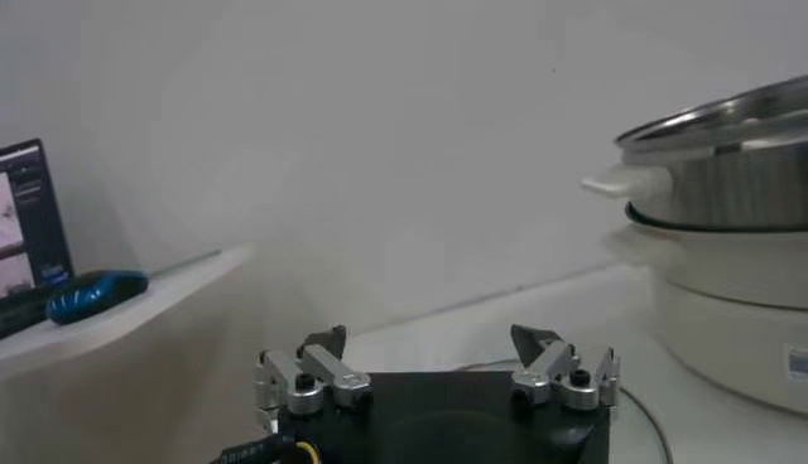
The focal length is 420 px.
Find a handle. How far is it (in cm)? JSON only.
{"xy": [635, 183], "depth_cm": 32.5}
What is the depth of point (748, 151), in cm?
26.0
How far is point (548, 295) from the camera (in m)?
0.63
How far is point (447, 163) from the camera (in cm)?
65.8
